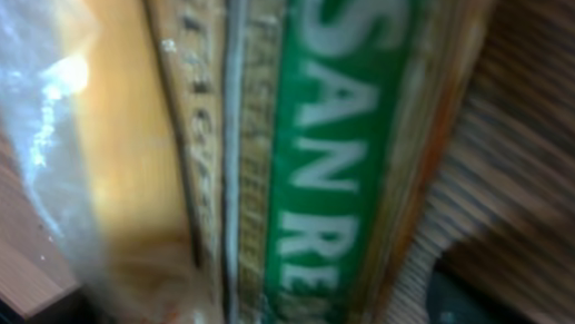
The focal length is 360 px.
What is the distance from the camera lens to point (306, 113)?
0.177 ft

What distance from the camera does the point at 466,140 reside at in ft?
0.255

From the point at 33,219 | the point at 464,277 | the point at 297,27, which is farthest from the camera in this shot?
the point at 33,219

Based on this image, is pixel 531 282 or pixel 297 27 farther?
pixel 531 282

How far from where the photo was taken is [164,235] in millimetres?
64

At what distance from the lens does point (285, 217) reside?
6.1 cm

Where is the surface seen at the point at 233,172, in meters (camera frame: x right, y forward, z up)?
(-0.009, 0.060, -0.002)

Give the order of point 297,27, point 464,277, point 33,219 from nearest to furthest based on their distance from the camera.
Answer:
point 297,27, point 464,277, point 33,219

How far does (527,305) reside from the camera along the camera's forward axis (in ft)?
0.293

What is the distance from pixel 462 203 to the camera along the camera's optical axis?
0.277 ft

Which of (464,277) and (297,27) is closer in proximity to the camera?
(297,27)

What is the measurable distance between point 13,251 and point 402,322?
0.219 metres

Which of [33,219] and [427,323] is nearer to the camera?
[427,323]

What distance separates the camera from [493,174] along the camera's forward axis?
0.258 ft

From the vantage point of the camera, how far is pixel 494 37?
0.221 ft

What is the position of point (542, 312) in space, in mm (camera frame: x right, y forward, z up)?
(62, 89, -36)

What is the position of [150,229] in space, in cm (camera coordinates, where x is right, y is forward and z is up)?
(-2.4, 6.3, -1.2)

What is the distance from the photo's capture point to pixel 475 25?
67 mm

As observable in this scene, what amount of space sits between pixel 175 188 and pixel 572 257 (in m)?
0.085

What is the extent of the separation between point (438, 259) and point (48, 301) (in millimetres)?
234

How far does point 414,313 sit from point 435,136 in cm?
5.6

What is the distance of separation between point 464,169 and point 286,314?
50 mm
